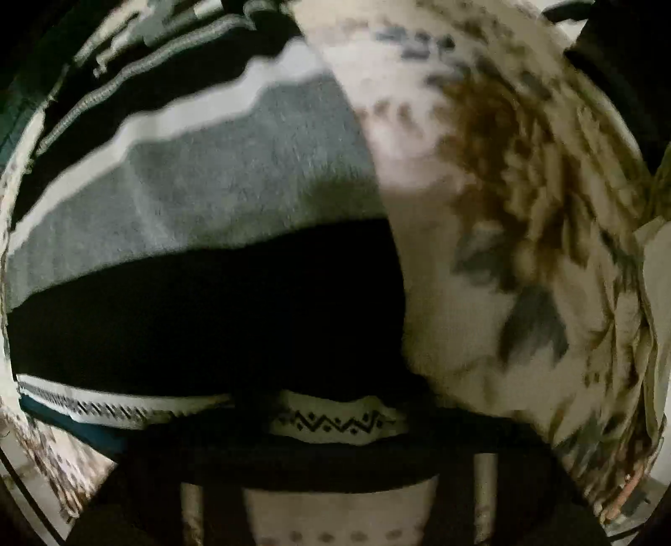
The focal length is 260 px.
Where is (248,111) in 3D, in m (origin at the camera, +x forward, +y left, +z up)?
(0.119, 0.053, 0.102)

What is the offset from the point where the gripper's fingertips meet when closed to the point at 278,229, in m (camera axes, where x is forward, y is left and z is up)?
(-0.011, 0.028, 0.061)

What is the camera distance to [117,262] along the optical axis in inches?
4.47

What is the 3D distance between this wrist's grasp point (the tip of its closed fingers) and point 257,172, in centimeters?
10.2

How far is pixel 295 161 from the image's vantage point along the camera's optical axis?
0.119 metres

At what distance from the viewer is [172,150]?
0.117 metres

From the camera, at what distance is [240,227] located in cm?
11.9

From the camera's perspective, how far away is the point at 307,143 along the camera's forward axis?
4.69 inches

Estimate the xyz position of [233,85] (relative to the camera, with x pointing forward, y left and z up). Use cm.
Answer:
(11.8, 6.7, 12.8)

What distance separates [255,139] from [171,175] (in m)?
0.054

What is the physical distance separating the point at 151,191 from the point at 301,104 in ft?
0.337

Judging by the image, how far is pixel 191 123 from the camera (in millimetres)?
118

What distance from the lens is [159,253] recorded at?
0.117 meters

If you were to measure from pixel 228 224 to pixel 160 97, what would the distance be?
0.130 m

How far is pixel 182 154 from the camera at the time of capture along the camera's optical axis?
117 millimetres

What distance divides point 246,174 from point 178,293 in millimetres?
71

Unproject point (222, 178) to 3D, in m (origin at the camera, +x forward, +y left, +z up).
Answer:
(0.119, 0.061, 0.056)

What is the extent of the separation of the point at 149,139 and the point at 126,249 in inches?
3.04

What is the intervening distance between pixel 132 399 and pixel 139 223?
0.338ft

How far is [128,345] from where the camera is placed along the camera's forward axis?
107 mm
